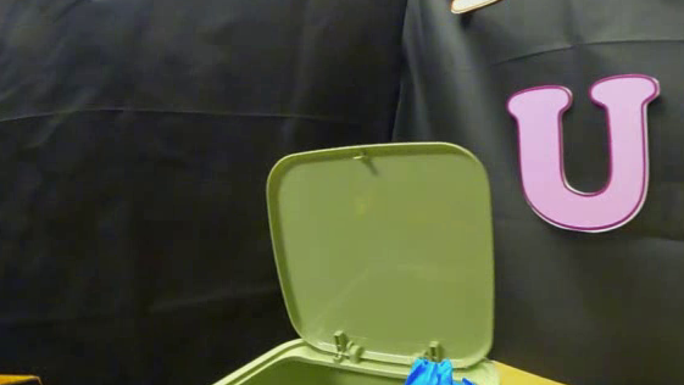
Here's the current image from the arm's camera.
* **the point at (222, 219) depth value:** 0.959 metres
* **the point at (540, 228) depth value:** 0.644 metres
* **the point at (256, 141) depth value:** 0.965 metres
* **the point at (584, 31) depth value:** 0.574 metres
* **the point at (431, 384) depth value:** 0.120 metres
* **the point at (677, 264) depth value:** 0.412 metres
